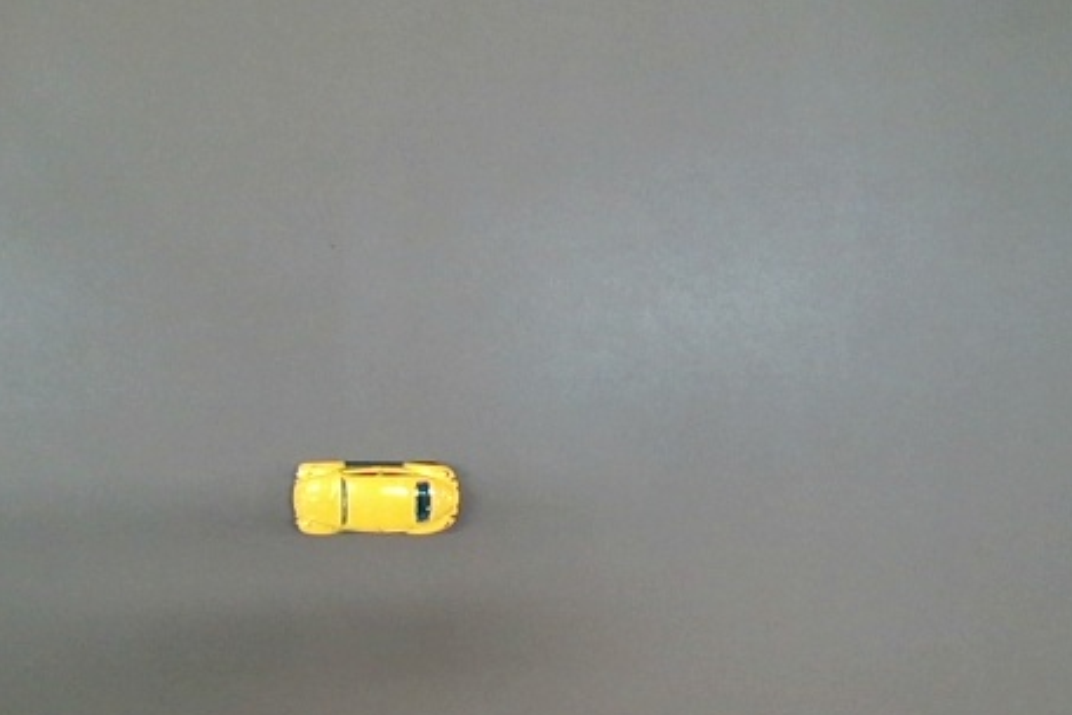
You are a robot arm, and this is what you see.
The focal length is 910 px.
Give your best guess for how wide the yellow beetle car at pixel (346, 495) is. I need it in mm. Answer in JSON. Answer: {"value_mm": 45}
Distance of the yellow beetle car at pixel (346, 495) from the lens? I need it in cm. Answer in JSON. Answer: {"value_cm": 57.1}
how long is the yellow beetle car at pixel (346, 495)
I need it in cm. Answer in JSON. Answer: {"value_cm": 10.1}
